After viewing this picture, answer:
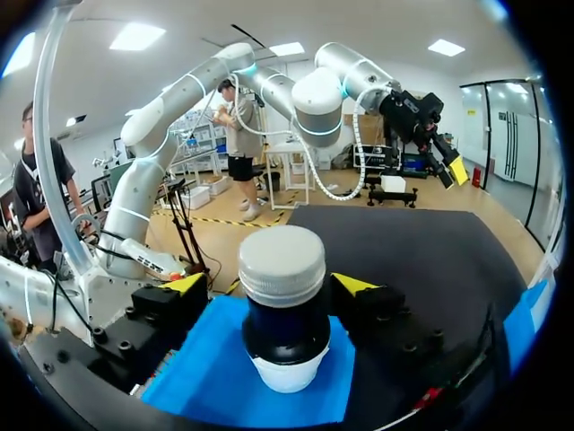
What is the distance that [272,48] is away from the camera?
2489 mm

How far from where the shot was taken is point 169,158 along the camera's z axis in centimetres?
44.4

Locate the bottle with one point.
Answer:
[283,319]

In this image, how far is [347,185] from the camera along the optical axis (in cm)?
284.6

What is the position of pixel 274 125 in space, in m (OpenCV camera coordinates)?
(-0.037, -1.921, 4.005)

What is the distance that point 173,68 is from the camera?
2494 mm

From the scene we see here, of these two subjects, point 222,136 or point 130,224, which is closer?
point 130,224

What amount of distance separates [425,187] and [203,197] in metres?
3.631

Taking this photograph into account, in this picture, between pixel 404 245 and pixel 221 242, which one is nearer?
pixel 404 245

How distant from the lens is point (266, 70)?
1.475 feet

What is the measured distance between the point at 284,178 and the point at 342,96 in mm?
2780

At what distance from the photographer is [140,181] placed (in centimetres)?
37.6

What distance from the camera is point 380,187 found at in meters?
2.284

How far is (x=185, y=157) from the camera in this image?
262.4 cm

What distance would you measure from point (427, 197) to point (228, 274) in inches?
112.04

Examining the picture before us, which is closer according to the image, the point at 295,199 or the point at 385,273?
the point at 385,273

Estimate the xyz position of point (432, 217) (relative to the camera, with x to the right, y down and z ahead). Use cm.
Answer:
(46.9, 2.3, 42.7)

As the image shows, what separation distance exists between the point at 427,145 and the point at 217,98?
4867 millimetres
